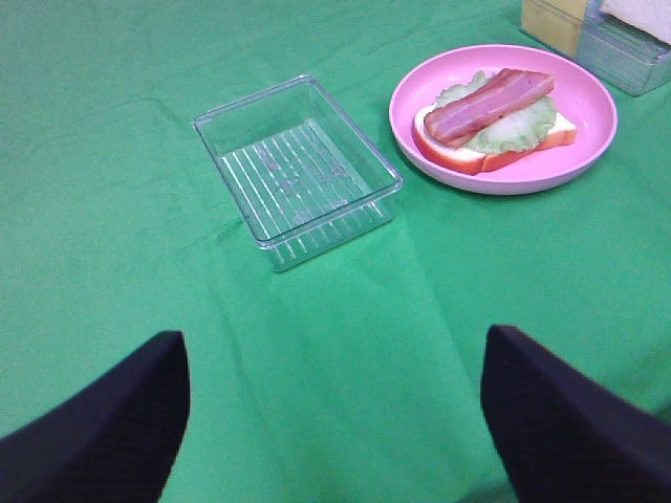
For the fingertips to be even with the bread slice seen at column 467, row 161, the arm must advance 364 millimeters.
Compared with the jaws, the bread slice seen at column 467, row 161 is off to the right.
